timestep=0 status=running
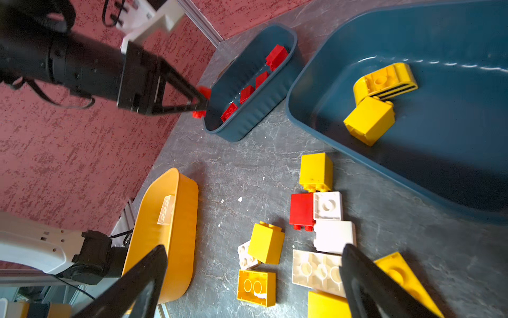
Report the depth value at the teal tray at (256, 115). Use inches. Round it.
Approximately 14in

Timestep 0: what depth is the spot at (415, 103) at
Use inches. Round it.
Approximately 8in

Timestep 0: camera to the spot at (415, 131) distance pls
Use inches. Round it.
Approximately 8in

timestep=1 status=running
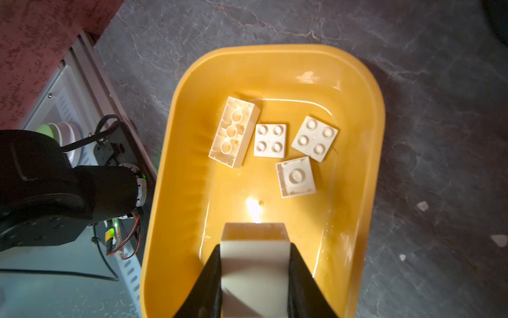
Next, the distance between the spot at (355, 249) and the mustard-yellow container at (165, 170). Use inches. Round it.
Approximately 6in

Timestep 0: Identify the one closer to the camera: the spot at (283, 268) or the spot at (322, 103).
The spot at (283, 268)

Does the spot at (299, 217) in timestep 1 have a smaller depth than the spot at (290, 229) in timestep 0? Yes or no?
Yes

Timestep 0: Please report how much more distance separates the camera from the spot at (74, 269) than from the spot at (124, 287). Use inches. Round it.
Approximately 11in

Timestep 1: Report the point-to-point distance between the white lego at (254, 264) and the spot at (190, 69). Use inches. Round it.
Approximately 6in

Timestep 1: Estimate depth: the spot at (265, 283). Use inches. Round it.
Approximately 3in

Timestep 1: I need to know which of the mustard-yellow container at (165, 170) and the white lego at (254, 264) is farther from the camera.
The mustard-yellow container

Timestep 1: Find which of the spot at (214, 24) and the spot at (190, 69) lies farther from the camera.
The spot at (214, 24)

